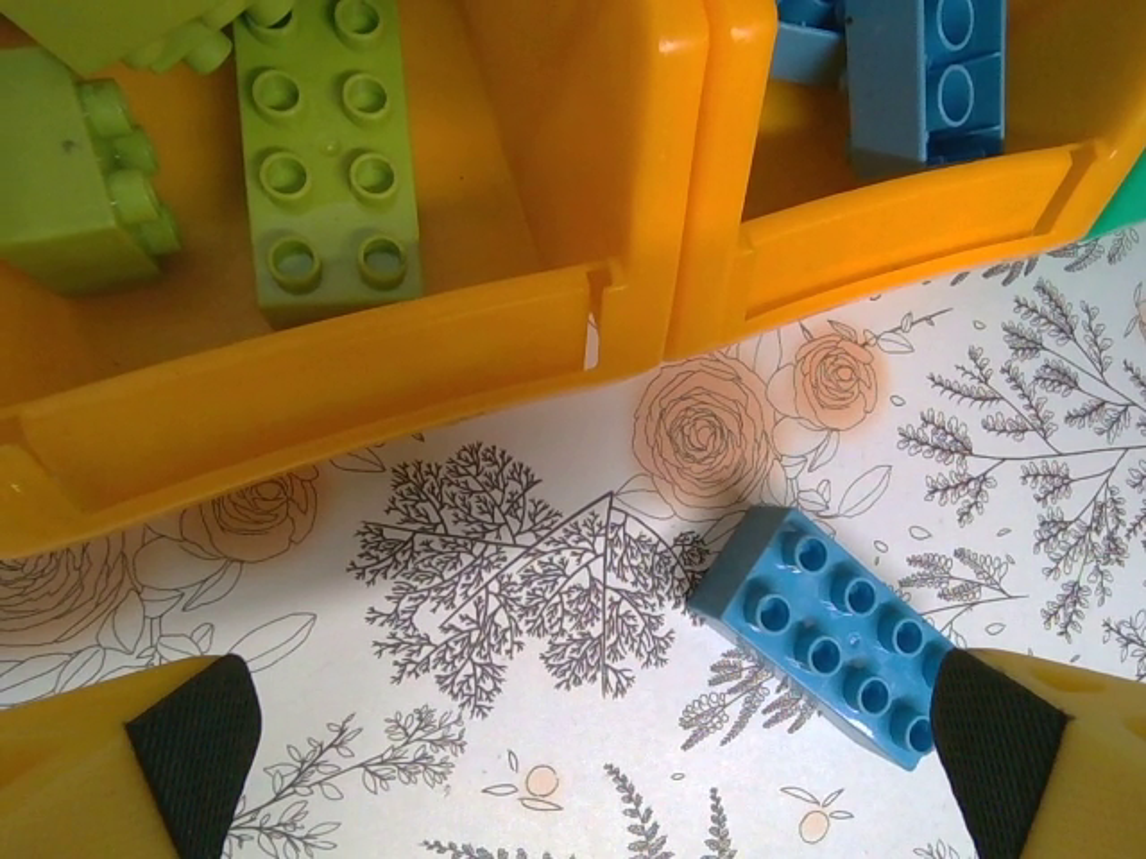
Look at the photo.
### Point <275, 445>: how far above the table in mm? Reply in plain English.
Measured up from the table, point <275, 445> is at 32 mm.

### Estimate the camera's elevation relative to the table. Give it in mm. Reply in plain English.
The camera is 161 mm above the table.

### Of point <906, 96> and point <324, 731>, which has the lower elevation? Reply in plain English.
The one that's lower is point <324, 731>.

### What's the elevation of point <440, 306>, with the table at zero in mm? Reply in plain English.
Measured up from the table, point <440, 306> is at 44 mm.

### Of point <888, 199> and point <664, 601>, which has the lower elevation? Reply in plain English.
The one that's lower is point <664, 601>.

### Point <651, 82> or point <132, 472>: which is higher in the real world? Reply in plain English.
Of point <651, 82> and point <132, 472>, point <651, 82> is higher.

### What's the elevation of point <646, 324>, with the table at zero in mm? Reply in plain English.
Measured up from the table, point <646, 324> is at 40 mm.

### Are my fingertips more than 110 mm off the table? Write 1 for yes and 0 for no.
0

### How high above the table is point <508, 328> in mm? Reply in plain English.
Point <508, 328> is 41 mm above the table.

